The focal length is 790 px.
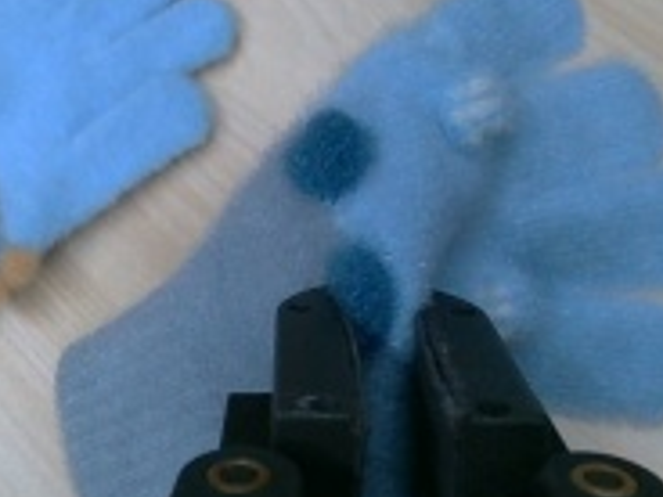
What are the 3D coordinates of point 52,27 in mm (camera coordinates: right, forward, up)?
(-75, 210, 59)

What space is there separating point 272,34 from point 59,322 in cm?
9.8

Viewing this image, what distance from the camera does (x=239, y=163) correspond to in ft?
0.689

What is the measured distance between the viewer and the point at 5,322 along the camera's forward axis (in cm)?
20.0

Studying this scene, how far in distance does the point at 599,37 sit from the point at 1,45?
16.1 cm

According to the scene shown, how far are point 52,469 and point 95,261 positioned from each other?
0.179 feet

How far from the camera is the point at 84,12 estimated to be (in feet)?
0.697

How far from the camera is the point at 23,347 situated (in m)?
0.198

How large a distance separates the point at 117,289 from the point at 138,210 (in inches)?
0.87

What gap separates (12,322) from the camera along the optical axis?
20.0cm

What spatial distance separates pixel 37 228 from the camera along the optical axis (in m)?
0.193

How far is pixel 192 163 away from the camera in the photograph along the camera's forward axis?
8.31 inches

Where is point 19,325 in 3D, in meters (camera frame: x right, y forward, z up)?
(-0.081, 0.200, -0.020)

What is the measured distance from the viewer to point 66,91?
0.670 feet

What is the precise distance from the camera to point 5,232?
192 millimetres

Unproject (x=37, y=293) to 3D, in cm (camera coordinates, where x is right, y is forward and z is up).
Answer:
(-7.7, 20.2, -1.2)
